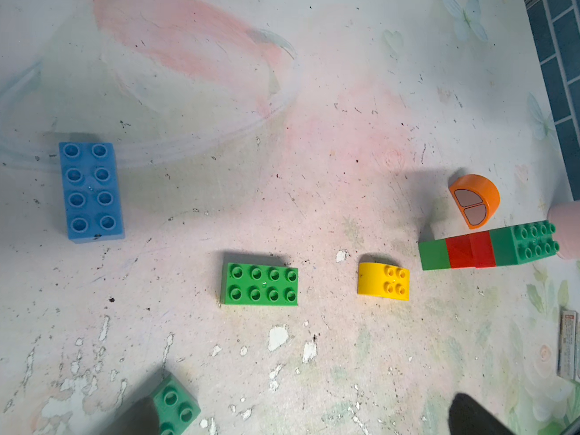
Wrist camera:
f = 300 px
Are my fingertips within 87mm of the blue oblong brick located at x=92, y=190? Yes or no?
No.

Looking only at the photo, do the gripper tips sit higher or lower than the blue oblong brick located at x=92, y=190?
Lower.

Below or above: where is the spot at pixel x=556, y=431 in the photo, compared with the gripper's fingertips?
Below.

